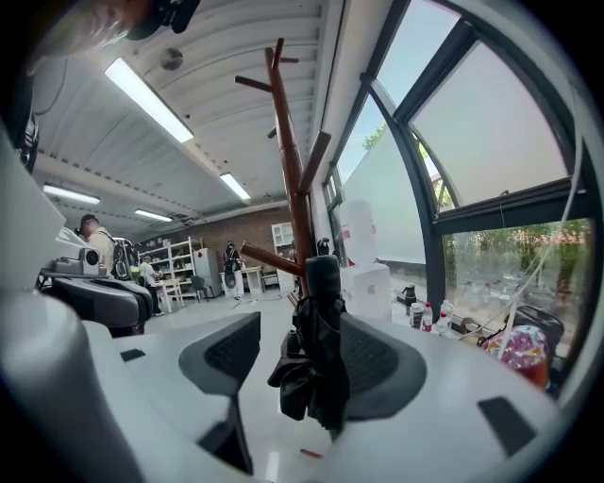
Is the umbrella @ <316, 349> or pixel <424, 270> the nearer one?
the umbrella @ <316, 349>
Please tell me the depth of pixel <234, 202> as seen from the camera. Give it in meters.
approx. 4.001 meters
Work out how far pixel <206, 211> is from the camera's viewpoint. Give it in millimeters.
approx. 3959 millimeters
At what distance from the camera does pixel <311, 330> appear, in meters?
approx. 0.146 meters
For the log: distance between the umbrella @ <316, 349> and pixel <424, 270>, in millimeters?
approx. 1435 millimeters
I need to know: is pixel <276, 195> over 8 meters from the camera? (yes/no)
no
